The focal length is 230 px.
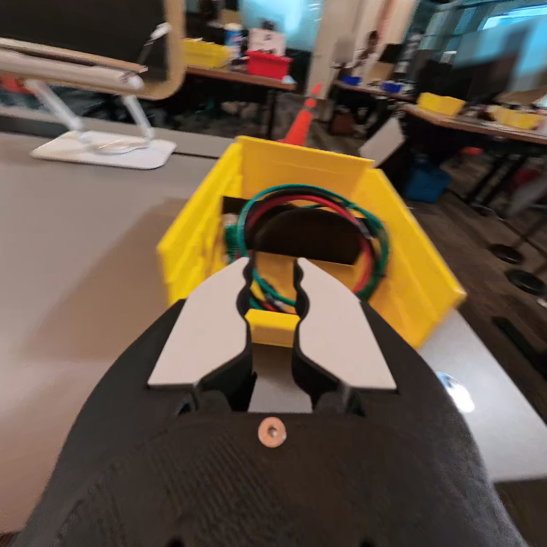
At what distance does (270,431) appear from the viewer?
53 mm

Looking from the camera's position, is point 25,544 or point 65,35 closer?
point 25,544

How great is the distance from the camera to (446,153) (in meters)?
2.316

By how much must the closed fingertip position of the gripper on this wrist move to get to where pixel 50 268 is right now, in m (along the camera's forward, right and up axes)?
(0.107, -0.245, -0.002)

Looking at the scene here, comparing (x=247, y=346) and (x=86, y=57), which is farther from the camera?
(x=86, y=57)

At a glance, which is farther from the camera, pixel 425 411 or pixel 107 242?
pixel 107 242

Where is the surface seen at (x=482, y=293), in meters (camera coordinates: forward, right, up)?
(1.461, 1.328, -0.130)

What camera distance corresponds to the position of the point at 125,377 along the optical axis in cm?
6.5

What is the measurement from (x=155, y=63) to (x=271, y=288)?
404mm

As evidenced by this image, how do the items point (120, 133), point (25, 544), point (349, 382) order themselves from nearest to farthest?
point (25, 544) → point (349, 382) → point (120, 133)

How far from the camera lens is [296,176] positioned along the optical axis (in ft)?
1.231

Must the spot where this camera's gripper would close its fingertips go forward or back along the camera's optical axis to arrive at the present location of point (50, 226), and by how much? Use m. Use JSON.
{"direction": "forward", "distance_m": 0.155}

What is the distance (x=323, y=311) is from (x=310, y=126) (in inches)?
191.62

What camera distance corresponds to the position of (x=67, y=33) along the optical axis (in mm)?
325

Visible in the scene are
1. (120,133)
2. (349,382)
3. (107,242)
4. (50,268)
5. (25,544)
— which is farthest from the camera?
(120,133)

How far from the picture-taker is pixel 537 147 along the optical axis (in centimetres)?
184.3

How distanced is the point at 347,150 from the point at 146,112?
2.582 m

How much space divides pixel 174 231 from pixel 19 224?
0.286m

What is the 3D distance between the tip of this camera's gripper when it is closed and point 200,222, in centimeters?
10.7

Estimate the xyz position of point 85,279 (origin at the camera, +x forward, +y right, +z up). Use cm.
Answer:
(24.9, -20.4, -0.7)

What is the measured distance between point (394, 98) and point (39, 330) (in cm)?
472.4

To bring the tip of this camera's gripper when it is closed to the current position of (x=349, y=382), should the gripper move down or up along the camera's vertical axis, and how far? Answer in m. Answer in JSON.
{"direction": "down", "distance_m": 0.038}

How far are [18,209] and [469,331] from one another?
605 millimetres

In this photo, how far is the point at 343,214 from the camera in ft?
0.848

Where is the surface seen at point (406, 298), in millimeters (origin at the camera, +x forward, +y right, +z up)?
(212, 122, -23)

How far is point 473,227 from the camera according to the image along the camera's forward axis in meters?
2.131

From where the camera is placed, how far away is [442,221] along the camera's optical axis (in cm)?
211.8
